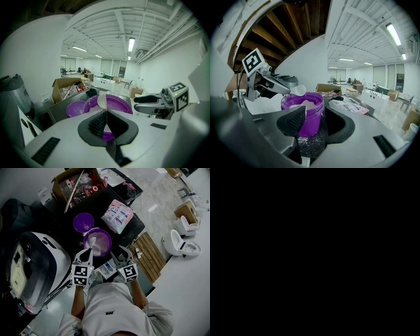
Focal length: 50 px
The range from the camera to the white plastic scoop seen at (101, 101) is 0.13 meters.
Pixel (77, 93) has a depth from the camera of 0.47 meters.
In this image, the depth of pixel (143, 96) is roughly 0.17 meters.
